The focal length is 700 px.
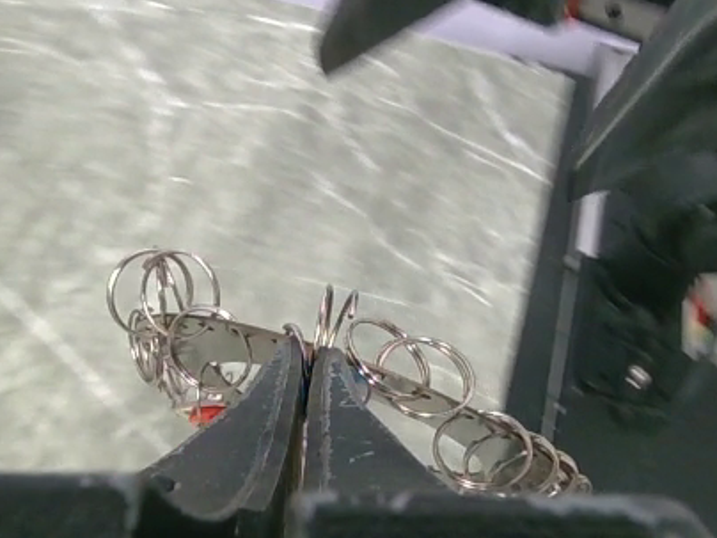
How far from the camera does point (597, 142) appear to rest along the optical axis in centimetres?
16.6

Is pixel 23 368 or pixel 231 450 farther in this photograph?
pixel 23 368

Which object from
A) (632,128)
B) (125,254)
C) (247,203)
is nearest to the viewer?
(632,128)

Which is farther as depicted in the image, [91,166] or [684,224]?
[91,166]

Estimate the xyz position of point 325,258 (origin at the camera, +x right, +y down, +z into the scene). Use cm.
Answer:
(-2.4, -0.8, 51.5)

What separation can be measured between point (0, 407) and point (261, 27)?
423mm

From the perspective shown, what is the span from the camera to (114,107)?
1.927 feet

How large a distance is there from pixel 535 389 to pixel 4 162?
0.44 meters

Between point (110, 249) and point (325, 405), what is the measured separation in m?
0.43

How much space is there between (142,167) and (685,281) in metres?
0.41

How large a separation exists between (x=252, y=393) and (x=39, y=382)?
1.232 feet

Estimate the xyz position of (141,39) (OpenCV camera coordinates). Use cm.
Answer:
(-20.2, -21.3, 64.2)

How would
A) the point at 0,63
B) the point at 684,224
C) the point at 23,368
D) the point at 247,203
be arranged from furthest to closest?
1. the point at 0,63
2. the point at 247,203
3. the point at 23,368
4. the point at 684,224

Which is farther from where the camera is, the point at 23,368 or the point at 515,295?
the point at 515,295

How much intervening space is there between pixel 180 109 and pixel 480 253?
0.28 meters

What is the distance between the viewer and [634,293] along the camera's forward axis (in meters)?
0.49

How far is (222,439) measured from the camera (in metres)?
0.09

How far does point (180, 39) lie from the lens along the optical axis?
64.7cm

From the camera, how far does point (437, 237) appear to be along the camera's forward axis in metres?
0.54

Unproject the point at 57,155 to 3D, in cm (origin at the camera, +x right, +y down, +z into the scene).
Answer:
(-24.0, -9.1, 54.8)

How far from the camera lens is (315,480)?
0.259ft

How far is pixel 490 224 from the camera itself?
0.55m

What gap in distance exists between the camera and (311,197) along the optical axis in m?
0.55
